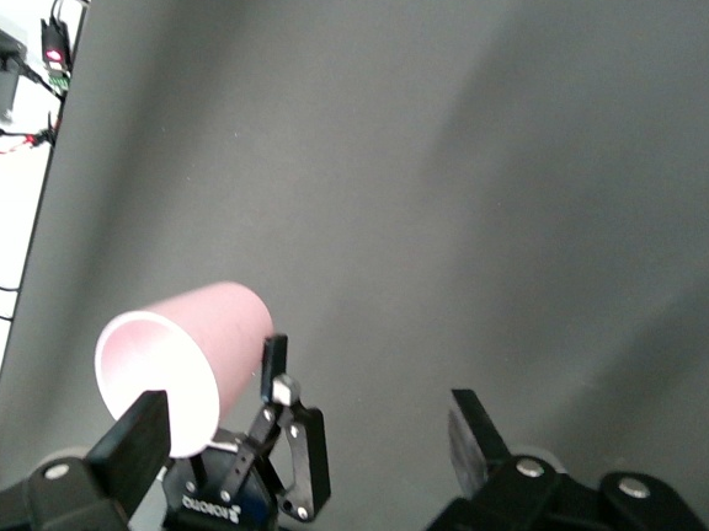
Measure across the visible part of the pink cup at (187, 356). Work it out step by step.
True size: about 7.3 cm
Edge pixels: (122, 314), (240, 392)
Size in pixels = sqrt((240 - 122)^2 + (392 - 314)^2) = 141 px
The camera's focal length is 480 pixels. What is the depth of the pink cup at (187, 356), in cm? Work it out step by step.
Distance from the camera = focal length * true size / size in pixels = 480 * 7.3 / 141 = 24.9 cm
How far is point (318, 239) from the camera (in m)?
0.670
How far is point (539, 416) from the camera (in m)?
0.706
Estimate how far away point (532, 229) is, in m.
0.605
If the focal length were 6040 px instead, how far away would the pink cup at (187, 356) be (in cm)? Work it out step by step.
Distance from the camera = focal length * true size / size in pixels = 6040 * 7.3 / 141 = 312.7 cm
